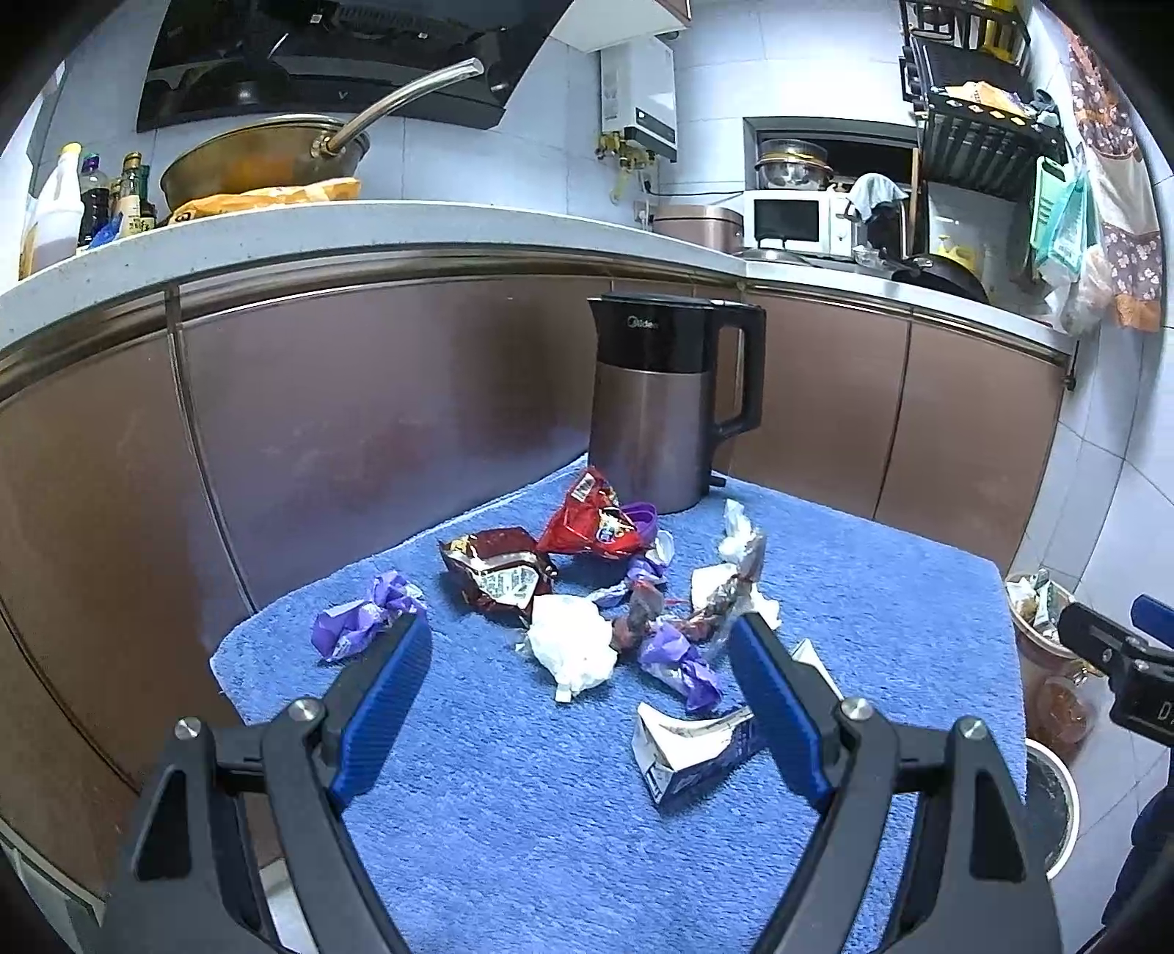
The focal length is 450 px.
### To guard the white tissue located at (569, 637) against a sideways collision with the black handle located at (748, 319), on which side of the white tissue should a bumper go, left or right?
right

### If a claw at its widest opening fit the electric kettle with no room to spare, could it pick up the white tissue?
yes

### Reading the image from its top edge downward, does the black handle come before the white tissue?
yes

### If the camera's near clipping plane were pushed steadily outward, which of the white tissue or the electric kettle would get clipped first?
the white tissue

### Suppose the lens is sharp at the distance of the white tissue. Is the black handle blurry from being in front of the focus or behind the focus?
behind the focus

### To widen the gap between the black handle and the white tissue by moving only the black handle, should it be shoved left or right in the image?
right

